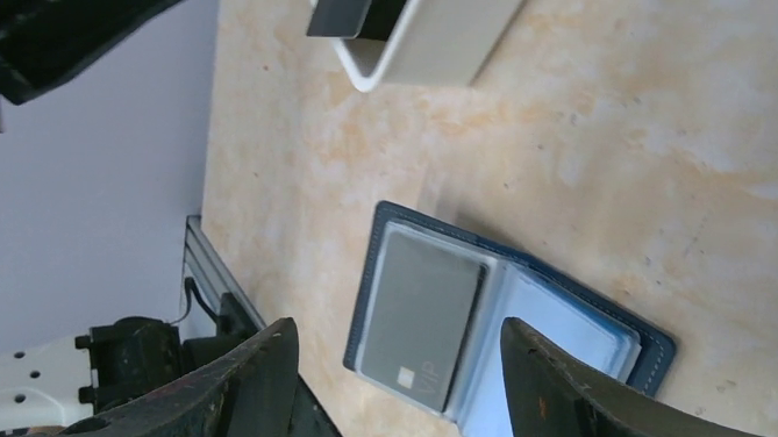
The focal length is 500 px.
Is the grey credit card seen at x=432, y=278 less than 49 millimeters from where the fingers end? no
